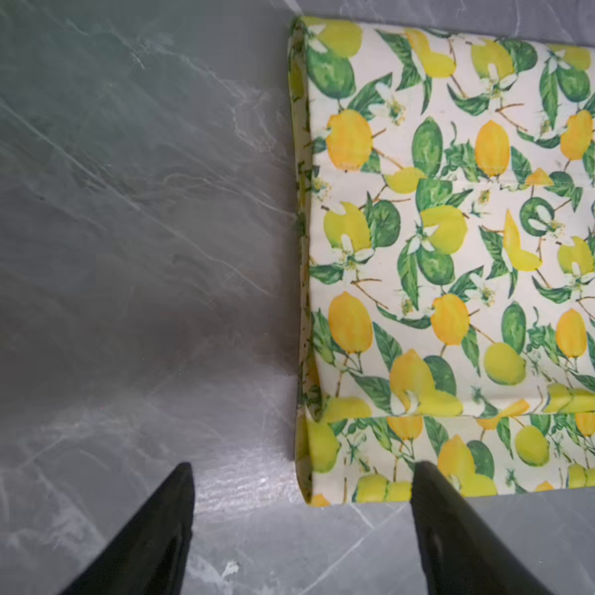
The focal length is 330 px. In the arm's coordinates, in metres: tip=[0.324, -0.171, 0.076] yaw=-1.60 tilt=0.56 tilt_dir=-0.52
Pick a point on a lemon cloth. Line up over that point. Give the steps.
Lemon cloth: pixel (537, 193)
Going straight down, the gripper lands at: (264, 412)
Error right in the image: about 0.139 m
Error up in the image: about 0.101 m
Image right, in the arm's axes = (cos(yaw), sin(yaw)) = (cos(-1.60), sin(-1.60)) = (-0.029, -1.000)
Image up, in the arm's axes = (-sin(yaw), cos(yaw)) = (1.000, -0.029)
Move = error right * image right + error up * image up = 0.139 * (-0.029, -1.000) + 0.101 * (1.000, -0.029) = (0.097, -0.142) m
Goal = tip + move = (0.324, -0.171) + (0.097, -0.142) = (0.421, -0.313) m
Length of the move = sqrt(0.097^2 + (-0.142)^2) = 0.172 m
Already lined up (within 0.02 m)? 0.172 >= 0.02, so no
